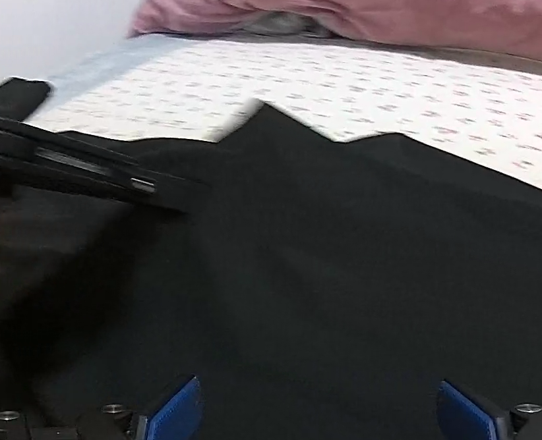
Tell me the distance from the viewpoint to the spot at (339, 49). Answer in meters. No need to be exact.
It's 0.64 m away.

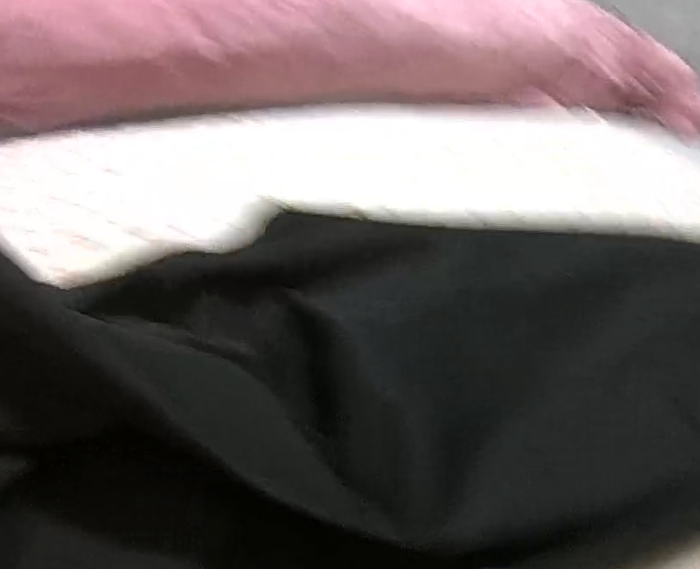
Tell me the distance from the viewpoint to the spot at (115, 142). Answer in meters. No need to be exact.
It's 0.59 m away.

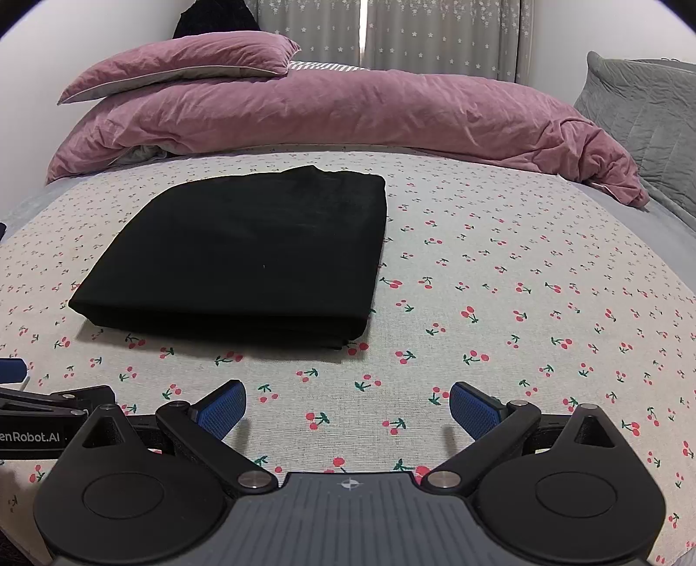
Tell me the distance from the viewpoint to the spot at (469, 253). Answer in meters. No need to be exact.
It's 0.29 m away.

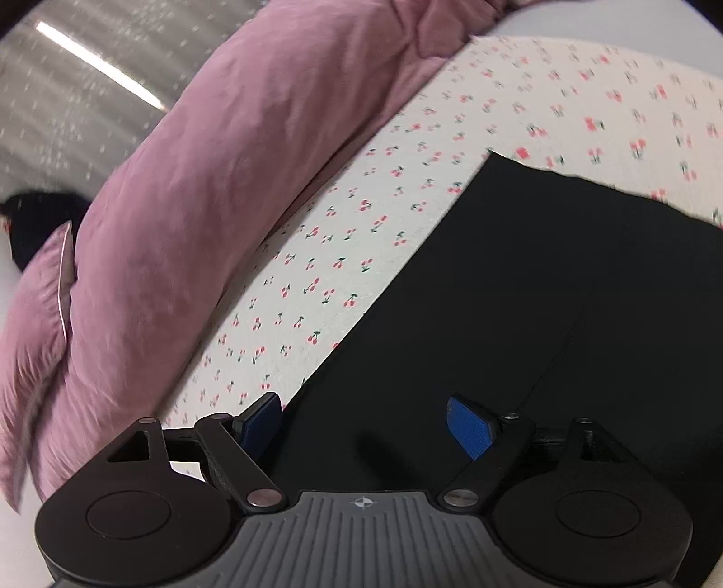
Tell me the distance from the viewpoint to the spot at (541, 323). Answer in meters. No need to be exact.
It's 0.14 m away.

